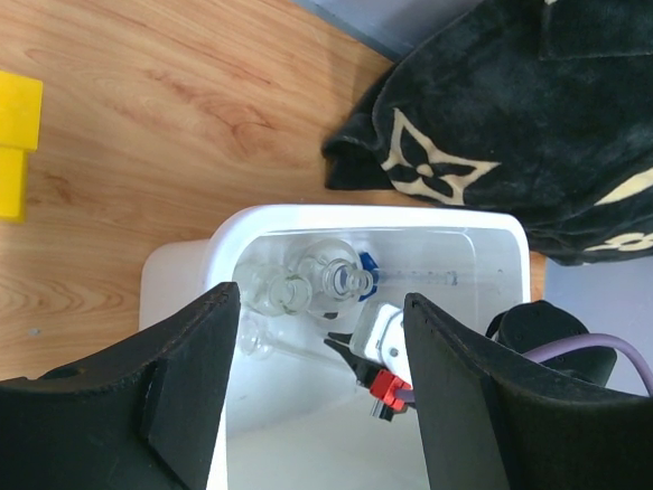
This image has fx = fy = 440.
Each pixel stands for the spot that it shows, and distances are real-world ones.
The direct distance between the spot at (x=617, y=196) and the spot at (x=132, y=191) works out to 49 centimeters.
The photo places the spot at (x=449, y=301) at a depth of 47 centimeters.
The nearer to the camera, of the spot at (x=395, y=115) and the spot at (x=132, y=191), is the spot at (x=132, y=191).
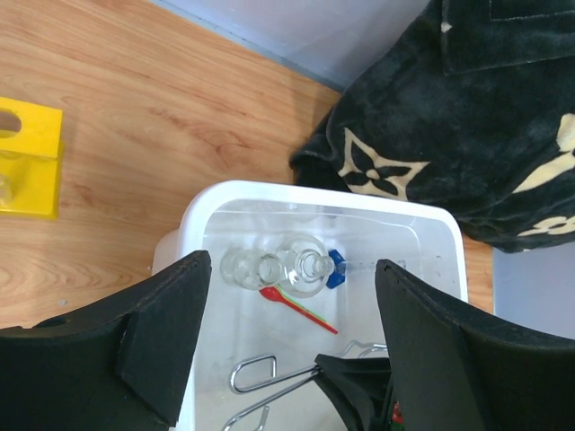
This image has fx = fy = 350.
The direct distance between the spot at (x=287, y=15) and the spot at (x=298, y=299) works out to 37 centimeters.
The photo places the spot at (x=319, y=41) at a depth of 50 centimeters.
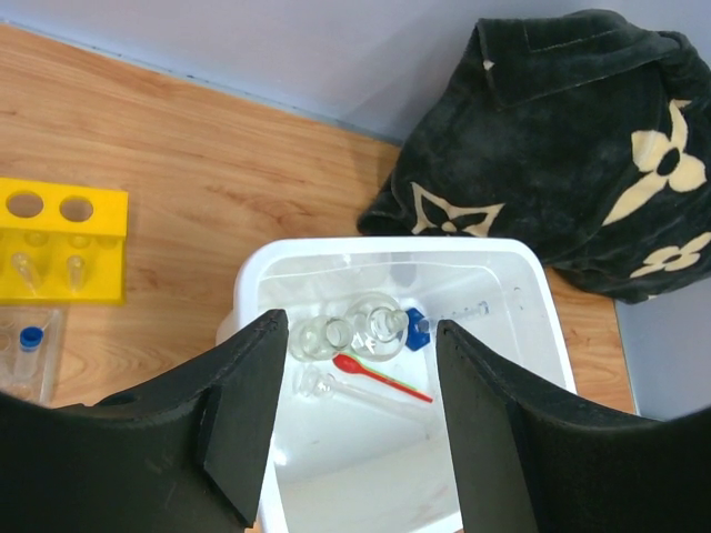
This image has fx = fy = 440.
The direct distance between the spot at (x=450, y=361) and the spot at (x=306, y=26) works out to 45 centimeters.
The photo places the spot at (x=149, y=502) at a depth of 6 centimeters.
